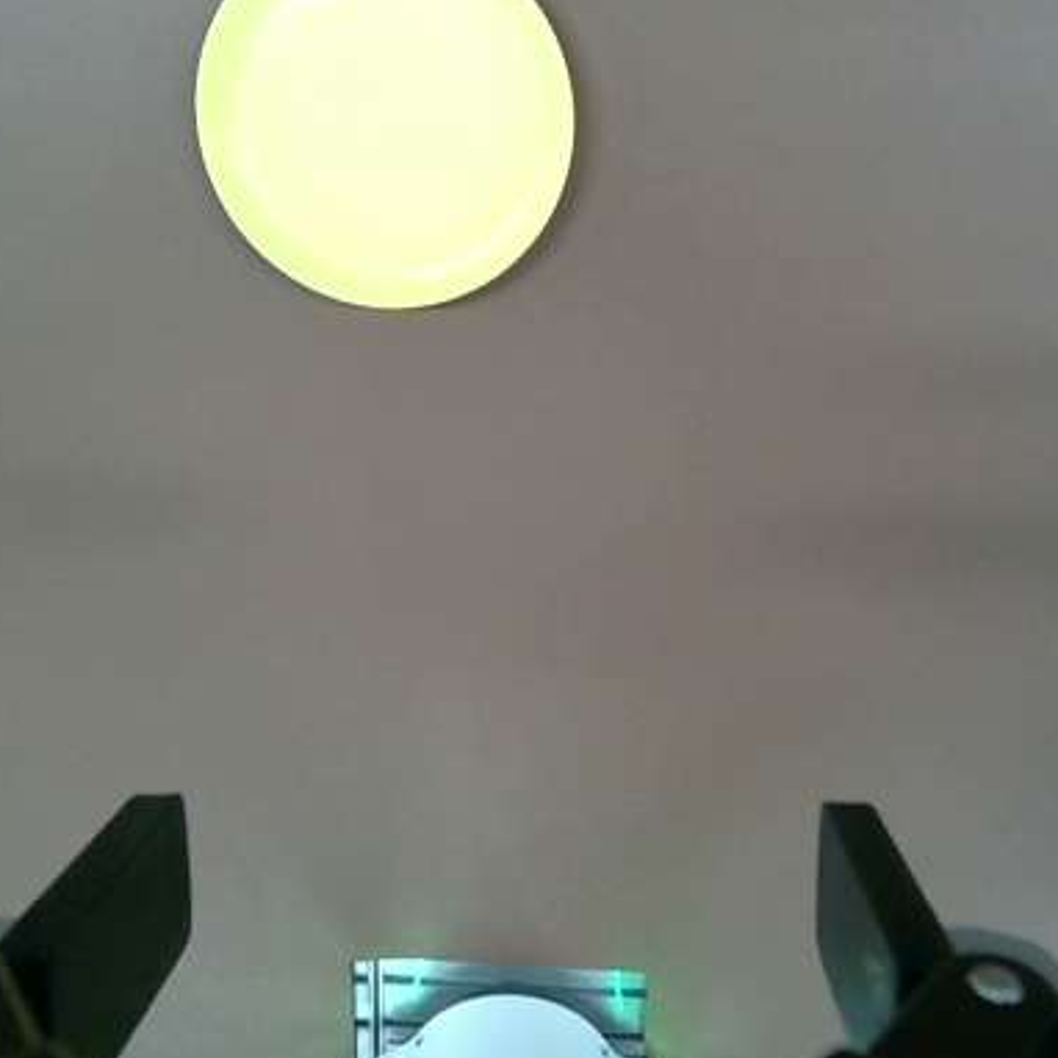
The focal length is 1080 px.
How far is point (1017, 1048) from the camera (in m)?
0.095
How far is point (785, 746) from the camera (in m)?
0.652
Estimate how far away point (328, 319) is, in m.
0.574
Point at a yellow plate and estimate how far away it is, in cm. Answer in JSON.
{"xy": [386, 90], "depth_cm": 53.3}
